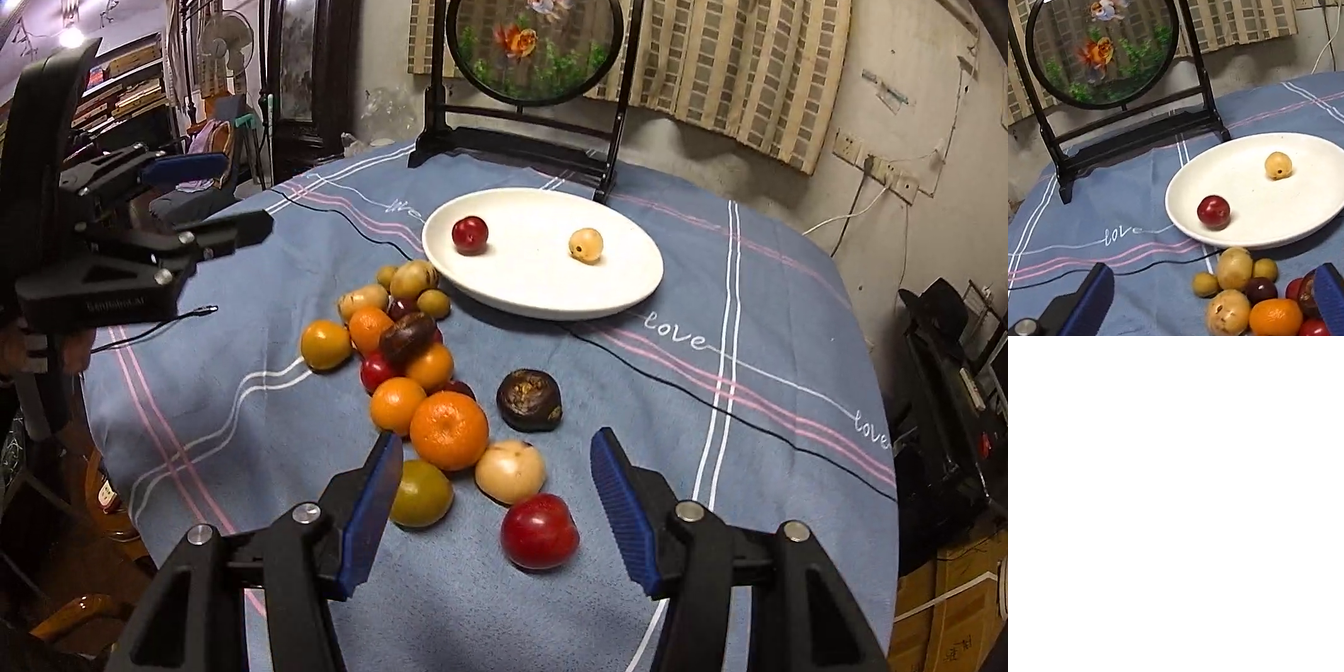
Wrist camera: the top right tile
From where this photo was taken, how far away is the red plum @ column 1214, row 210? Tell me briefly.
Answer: Maybe 35.7 cm.
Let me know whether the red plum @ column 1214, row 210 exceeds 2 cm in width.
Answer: Yes.
